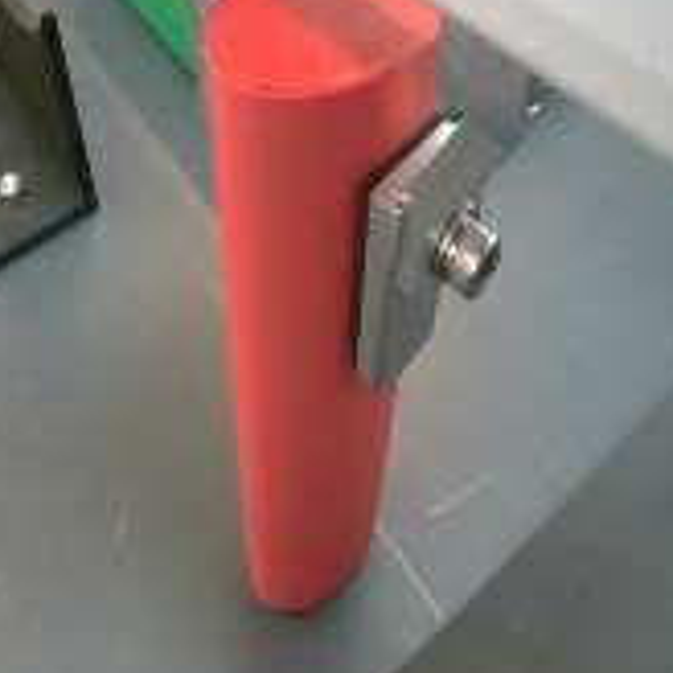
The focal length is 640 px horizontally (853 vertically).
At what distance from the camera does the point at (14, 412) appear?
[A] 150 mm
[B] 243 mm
[B]
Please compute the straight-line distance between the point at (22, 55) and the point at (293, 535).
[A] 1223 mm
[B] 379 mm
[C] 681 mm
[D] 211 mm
[D]
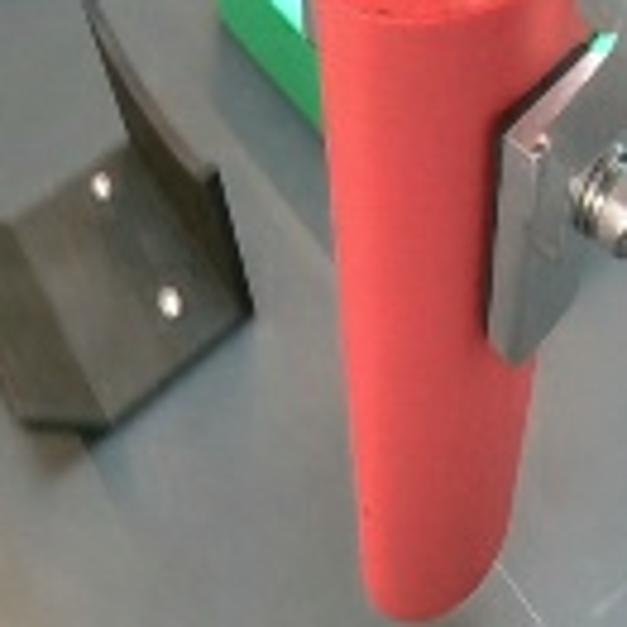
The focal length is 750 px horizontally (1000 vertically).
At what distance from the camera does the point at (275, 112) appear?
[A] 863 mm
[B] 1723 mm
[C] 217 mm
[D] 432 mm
[D]
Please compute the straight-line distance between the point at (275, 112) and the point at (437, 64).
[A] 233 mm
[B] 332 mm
[B]
